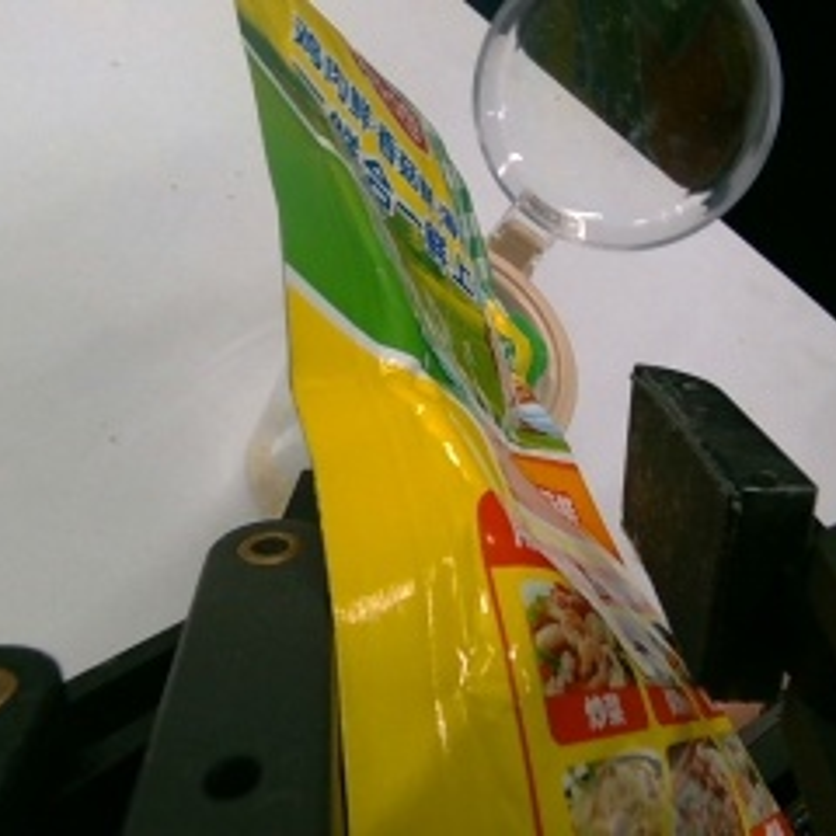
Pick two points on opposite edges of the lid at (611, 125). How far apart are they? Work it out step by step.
Actual size ~ 7.7 cm
Edges: (478, 125), (775, 125)
Apparent size = 775 - 478 = 297 px
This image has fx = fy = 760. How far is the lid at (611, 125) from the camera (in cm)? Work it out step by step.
Distance from the camera = focal length * actual size / apparent size = 760 * 7.7 / 297 = 19.7 cm
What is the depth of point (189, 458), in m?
0.26
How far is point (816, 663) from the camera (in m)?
0.07
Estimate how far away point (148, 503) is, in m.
0.25
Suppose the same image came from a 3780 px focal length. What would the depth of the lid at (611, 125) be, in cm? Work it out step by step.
Distance from the camera = focal length * actual size / apparent size = 3780 * 7.7 / 297 = 98.0 cm
